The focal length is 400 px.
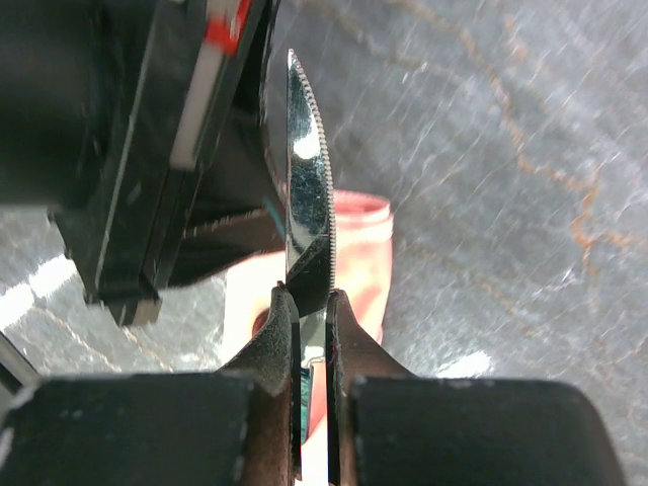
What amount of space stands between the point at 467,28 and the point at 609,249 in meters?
0.129

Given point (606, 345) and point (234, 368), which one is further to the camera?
point (606, 345)

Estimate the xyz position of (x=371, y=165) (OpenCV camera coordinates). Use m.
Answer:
(0.024, -0.038, 0.195)

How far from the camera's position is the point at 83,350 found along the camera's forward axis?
229mm

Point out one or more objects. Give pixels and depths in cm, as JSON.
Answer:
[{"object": "knife", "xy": [309, 182], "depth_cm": 13.2}]

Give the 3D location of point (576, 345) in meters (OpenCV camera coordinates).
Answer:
(0.136, 0.055, 0.210)

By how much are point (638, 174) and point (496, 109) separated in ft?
0.249

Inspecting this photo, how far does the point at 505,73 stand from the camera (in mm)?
181

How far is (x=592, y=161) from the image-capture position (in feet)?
0.616

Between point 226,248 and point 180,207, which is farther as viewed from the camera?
point 226,248

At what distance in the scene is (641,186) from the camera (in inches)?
7.45

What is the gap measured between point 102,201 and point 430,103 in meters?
0.150

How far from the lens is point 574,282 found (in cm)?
20.2

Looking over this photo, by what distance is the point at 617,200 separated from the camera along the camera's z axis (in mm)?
191

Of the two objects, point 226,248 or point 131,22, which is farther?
point 226,248

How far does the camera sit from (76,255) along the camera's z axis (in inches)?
4.23

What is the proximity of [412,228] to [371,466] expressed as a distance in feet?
0.579

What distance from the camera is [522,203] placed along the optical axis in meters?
0.194
